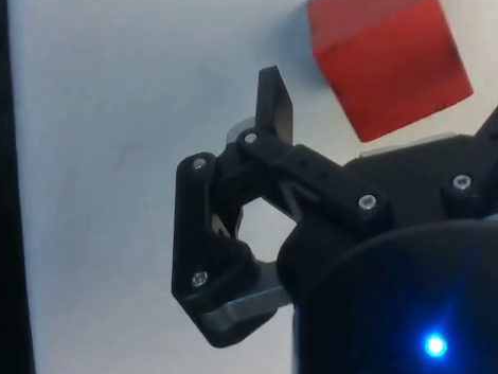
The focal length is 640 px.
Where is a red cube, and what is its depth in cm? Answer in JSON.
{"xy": [384, 47], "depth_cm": 23.3}
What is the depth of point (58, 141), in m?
0.31
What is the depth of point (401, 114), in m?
0.25
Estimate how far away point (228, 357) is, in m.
0.41
